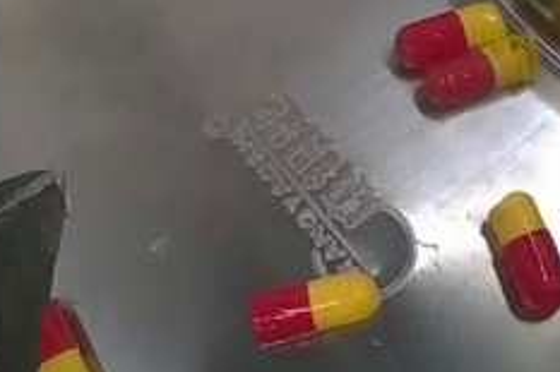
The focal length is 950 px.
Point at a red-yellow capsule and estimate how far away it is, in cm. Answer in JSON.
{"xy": [344, 298], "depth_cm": 14.3}
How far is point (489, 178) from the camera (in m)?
0.152
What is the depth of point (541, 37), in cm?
15.4
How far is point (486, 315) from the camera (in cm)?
14.4
